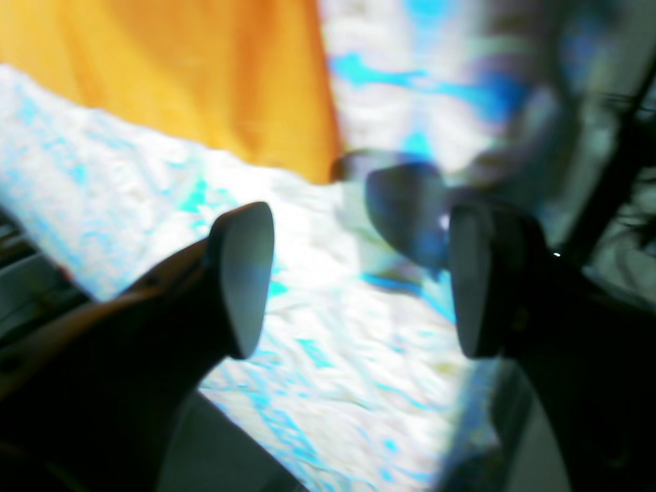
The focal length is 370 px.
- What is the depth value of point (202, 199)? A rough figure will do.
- 24 centimeters
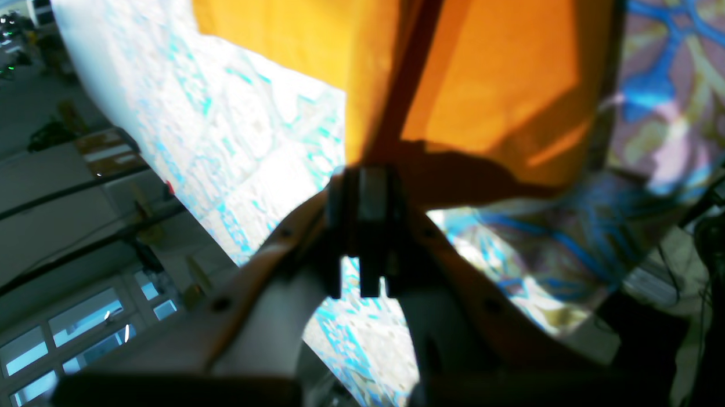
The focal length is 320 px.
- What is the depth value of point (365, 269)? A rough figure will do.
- 10 centimeters
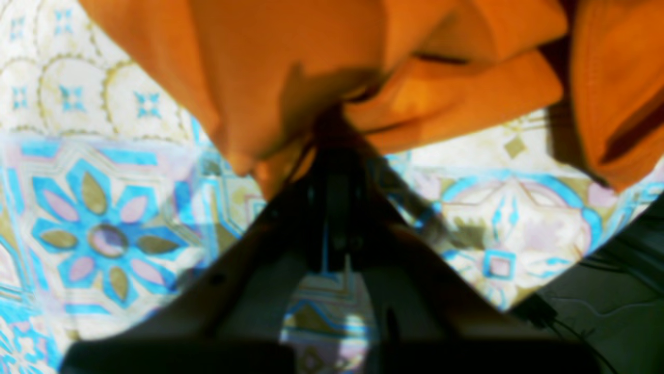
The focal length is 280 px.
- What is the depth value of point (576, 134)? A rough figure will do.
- 10 centimeters
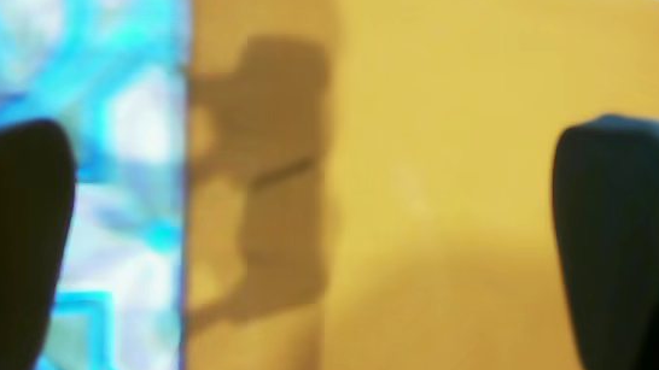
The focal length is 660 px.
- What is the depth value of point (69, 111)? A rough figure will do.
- 17 centimeters
